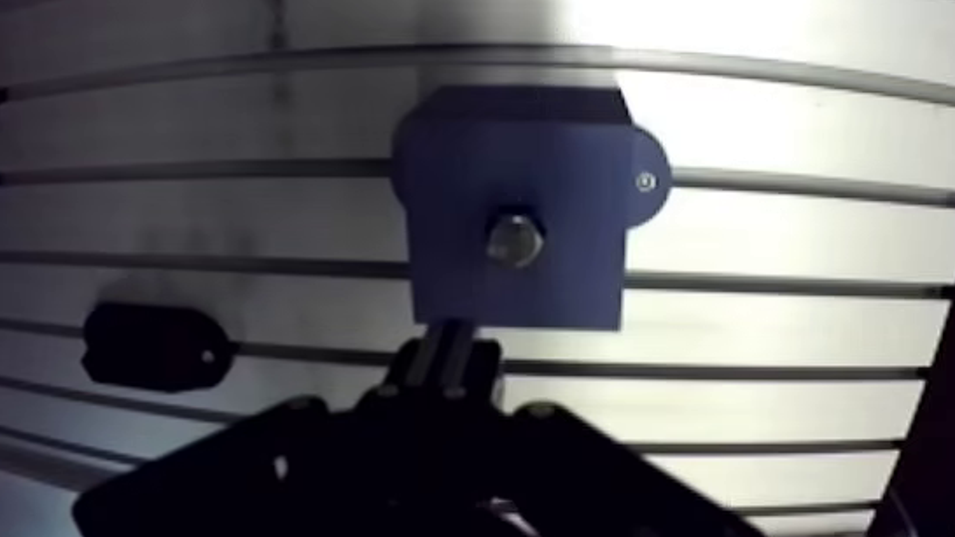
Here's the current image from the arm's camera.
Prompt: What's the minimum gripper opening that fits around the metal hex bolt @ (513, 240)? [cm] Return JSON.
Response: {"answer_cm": 1.6}

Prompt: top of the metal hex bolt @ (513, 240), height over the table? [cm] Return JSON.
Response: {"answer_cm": 8.1}

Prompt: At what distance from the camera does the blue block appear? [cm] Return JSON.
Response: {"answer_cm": 21.0}

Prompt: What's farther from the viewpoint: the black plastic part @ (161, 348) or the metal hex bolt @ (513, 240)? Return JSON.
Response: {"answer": "black plastic part"}

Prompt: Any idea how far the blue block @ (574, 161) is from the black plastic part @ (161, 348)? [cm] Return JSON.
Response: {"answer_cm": 25.4}

